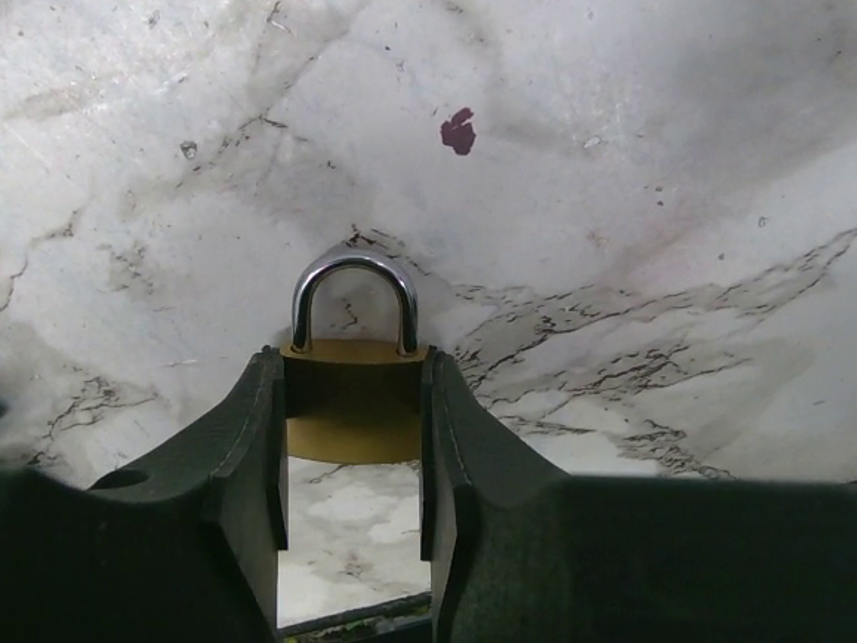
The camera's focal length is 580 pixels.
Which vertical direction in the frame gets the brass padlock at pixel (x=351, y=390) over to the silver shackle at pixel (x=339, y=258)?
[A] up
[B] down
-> [A] up
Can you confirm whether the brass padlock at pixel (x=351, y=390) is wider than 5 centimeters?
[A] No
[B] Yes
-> [A] No
